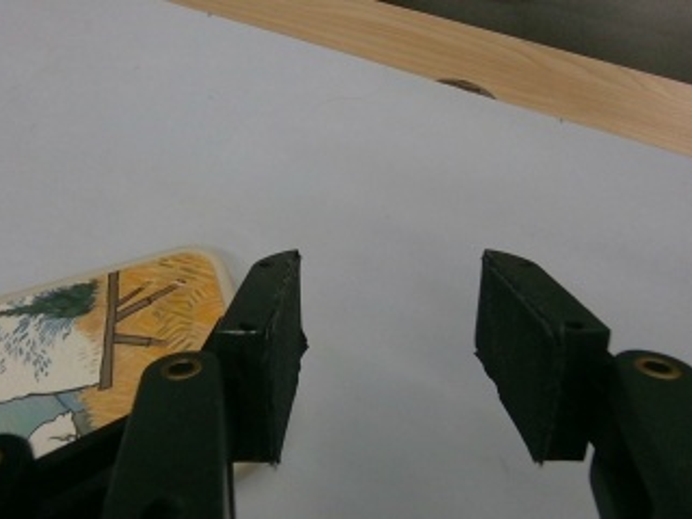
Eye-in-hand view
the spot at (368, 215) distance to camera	19 centimeters
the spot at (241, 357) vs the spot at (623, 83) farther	the spot at (623, 83)
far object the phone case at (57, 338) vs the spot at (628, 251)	the spot at (628, 251)
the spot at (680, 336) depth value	16 centimeters
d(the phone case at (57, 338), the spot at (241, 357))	11 centimeters
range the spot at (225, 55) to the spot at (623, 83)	23 centimeters
